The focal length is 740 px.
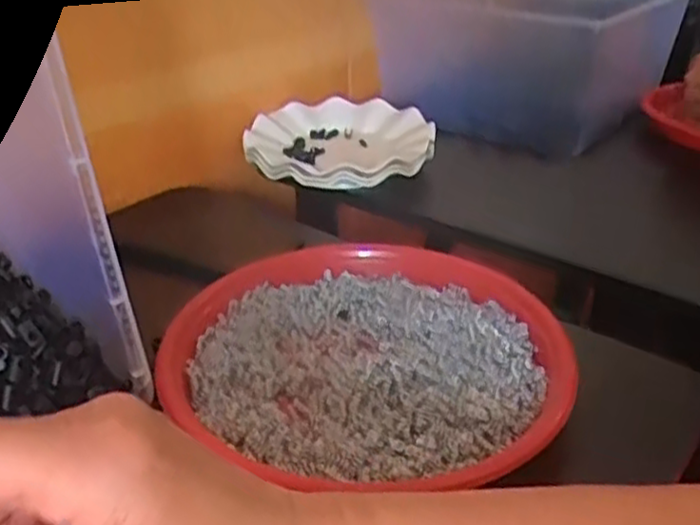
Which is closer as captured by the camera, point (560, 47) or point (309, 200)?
point (560, 47)

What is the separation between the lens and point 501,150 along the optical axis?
807 millimetres

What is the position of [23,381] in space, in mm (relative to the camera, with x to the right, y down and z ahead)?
(-177, 65, 401)

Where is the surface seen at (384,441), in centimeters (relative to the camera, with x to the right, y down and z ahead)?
(1.8, 9.4, 38.9)

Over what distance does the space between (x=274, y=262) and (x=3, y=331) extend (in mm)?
180

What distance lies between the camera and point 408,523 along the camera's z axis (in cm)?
25.5

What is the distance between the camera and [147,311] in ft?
1.731

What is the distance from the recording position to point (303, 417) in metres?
0.414

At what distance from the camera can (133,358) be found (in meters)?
0.409

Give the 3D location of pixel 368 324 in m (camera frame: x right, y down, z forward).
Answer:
(0.012, 0.041, 0.489)

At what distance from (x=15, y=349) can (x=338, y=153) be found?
0.405 m

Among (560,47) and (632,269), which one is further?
(632,269)

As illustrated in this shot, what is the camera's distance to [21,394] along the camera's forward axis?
0.398m

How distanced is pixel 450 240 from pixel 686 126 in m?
0.294

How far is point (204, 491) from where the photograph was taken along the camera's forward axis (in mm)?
216

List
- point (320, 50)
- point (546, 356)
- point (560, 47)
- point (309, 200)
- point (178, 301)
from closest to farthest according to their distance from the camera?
point (546, 356) < point (178, 301) < point (560, 47) < point (309, 200) < point (320, 50)

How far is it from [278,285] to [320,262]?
0.036 meters

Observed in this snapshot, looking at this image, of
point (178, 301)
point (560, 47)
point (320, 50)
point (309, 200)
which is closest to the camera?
point (178, 301)

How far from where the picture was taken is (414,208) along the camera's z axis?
678 mm

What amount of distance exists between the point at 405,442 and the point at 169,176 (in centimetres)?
38.6

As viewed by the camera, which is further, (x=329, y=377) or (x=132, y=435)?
(x=329, y=377)

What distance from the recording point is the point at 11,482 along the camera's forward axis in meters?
0.204

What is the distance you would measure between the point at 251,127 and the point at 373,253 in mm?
265
